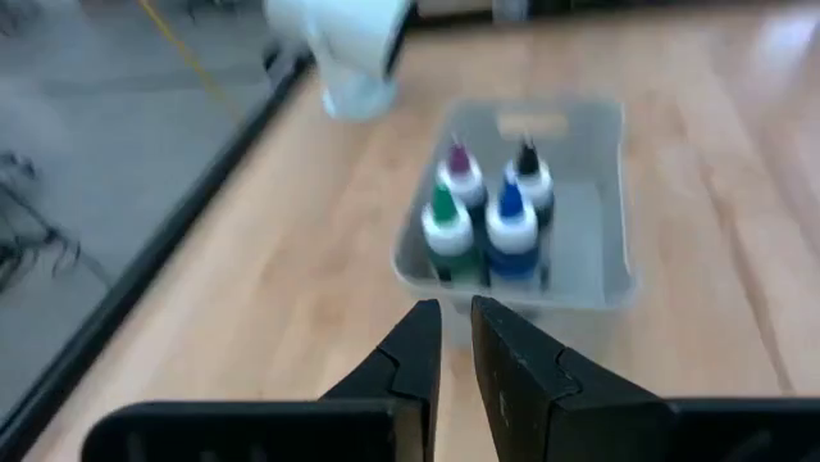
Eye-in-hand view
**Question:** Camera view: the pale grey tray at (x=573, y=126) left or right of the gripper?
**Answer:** Right.

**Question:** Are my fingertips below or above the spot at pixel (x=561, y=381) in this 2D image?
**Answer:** Above.

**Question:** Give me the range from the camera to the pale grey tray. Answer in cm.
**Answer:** 34.1cm.

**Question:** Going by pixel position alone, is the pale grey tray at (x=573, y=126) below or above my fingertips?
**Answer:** Above.

